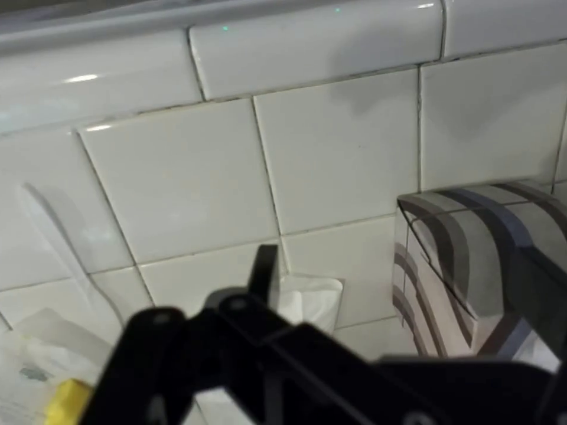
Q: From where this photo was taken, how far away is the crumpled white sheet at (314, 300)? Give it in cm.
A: 35.9 cm
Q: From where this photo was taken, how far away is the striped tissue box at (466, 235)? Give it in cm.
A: 27.0 cm
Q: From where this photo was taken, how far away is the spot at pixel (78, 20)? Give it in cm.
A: 25.7 cm
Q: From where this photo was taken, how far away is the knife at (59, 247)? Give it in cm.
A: 32.2 cm
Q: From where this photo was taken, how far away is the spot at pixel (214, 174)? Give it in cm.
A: 30.5 cm
